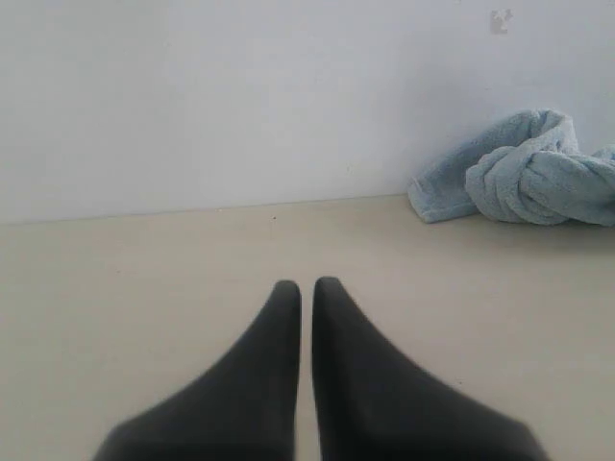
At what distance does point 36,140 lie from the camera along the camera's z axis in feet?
1.913

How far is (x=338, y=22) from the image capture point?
55.1 centimetres

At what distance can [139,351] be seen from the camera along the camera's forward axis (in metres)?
0.379

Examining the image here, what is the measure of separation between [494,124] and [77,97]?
1.704 feet

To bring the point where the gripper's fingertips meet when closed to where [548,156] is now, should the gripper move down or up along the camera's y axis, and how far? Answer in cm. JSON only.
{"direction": "up", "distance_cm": 8.6}

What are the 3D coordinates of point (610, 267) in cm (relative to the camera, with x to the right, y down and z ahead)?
(27.5, 5.3, 43.1)

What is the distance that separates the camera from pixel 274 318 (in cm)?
9.3

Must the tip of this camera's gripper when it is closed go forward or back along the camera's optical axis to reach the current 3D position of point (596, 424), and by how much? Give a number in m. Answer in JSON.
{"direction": "forward", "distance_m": 0.174}

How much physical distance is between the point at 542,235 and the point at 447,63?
0.772 feet

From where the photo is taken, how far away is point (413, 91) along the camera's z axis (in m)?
0.596

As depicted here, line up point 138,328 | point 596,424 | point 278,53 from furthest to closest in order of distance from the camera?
point 278,53 > point 138,328 > point 596,424

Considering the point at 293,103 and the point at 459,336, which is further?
the point at 293,103

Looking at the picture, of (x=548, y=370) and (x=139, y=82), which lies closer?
(x=548, y=370)

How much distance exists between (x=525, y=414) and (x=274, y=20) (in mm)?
457

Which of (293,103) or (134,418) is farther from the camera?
(293,103)

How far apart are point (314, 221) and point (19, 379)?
0.320 metres

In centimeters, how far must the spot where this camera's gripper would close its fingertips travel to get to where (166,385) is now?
26.6

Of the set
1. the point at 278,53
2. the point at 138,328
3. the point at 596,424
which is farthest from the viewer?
the point at 278,53

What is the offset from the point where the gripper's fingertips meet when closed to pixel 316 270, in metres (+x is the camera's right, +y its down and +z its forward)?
(0.009, 0.028, 0.344)

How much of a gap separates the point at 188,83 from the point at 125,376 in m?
0.348

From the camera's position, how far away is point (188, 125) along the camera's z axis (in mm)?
594

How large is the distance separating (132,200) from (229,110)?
0.182 metres

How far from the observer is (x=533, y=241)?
481mm

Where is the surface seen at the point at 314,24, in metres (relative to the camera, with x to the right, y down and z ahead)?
(0.011, -0.214, 0.551)

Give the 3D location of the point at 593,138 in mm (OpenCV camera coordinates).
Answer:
(388, -95, 644)

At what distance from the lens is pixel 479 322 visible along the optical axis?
0.380 meters

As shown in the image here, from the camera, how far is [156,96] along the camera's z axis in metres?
0.572
